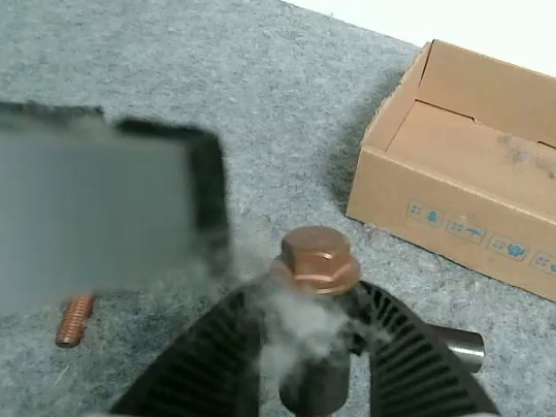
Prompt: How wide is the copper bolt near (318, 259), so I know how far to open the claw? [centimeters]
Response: about 1.4 centimeters

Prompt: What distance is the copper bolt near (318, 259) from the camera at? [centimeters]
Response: about 9.8 centimeters

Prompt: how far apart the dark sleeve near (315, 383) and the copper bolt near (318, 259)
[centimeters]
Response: about 3.1 centimeters

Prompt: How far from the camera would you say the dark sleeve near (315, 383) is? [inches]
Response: about 4.2 inches

